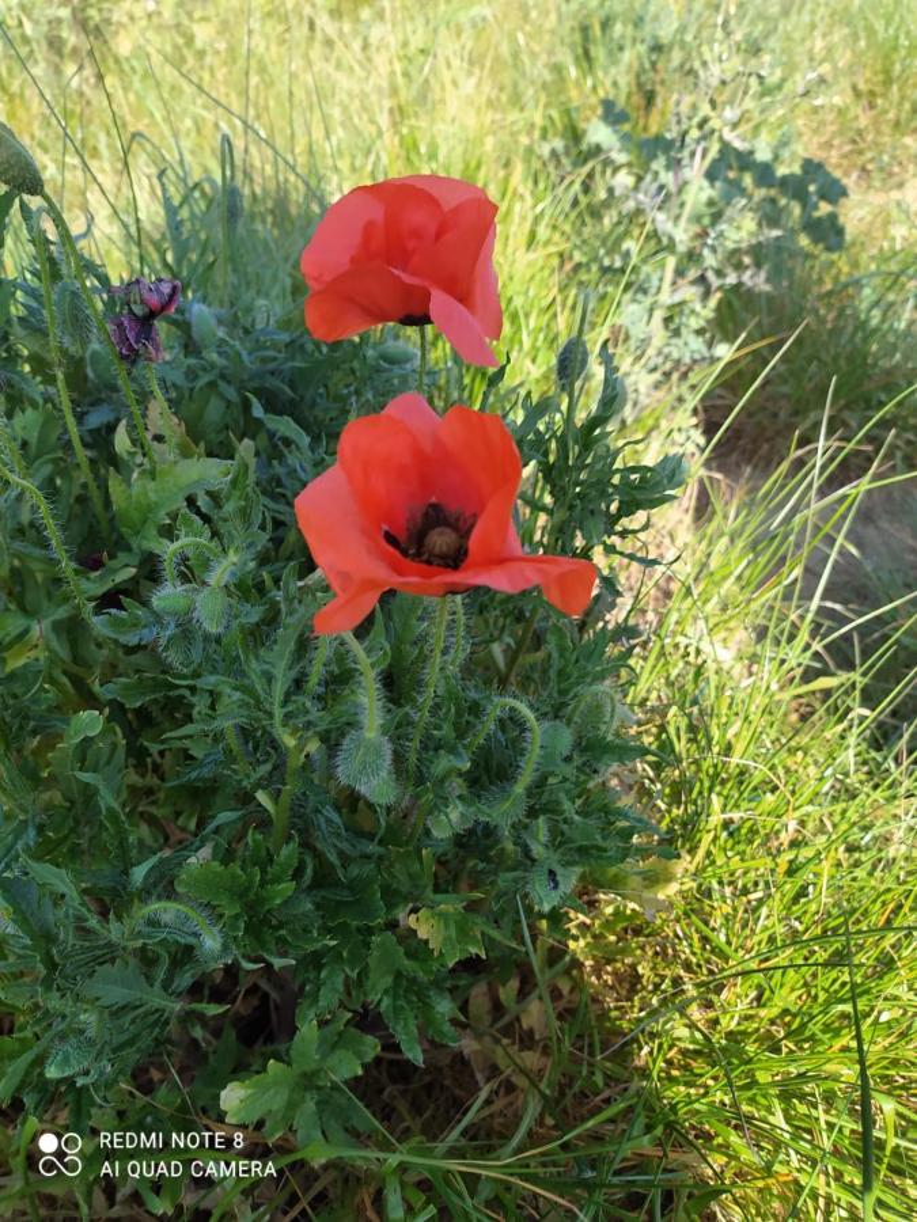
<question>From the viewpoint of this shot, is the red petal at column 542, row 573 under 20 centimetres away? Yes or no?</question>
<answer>no</answer>
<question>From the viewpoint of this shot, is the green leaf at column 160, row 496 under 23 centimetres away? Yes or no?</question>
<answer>no</answer>
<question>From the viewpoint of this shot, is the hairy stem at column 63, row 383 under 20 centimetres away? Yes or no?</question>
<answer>no</answer>
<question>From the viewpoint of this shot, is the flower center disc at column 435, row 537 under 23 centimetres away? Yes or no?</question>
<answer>no</answer>
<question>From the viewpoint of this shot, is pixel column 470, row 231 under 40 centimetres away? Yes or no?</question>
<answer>no</answer>
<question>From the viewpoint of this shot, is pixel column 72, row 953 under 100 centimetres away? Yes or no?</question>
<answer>yes</answer>
